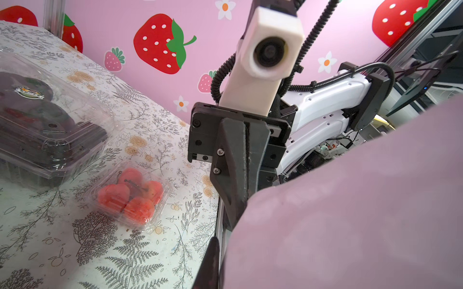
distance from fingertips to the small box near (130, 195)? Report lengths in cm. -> About 20.8 centimetres straight-line.
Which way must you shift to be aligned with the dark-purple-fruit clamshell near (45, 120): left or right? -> That's left.
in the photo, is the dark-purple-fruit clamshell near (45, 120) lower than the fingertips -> No.
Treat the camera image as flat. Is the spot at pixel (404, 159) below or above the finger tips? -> The spot at pixel (404, 159) appears above the finger tips in the camera image.
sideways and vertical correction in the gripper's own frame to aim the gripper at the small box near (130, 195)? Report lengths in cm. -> Aligning the claw with the small box near (130, 195) in the gripper's own frame takes 14.4 centimetres to the left and 8.0 centimetres down.
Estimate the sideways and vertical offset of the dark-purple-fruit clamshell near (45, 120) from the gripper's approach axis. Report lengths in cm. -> Move the gripper 23.3 centimetres to the left and 2.6 centimetres up.
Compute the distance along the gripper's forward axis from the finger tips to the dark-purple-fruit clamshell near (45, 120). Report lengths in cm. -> The dark-purple-fruit clamshell near (45, 120): 14.0 centimetres.
